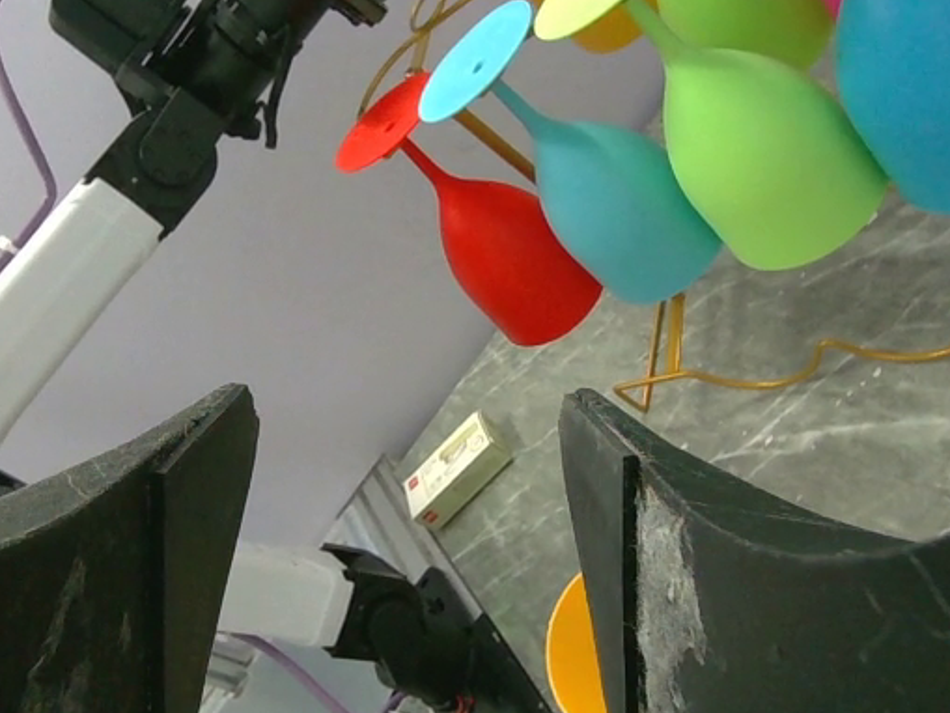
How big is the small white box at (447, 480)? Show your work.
Real size ≈ 11.8 cm
Edges: (412, 516), (496, 432)
Size in the image = √((496 − 412)² + (516 − 432)²) = 119 px
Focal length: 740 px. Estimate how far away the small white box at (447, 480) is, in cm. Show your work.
Depth = focal length × real size ÷ size in the image = 740 × 11.8 ÷ 119 = 73.4 cm
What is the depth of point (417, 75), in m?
0.418
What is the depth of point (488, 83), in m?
0.330
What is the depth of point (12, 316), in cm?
40.1
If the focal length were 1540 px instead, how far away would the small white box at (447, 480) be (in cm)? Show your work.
Depth = focal length × real size ÷ size in the image = 1540 × 11.8 ÷ 119 = 152.7 cm
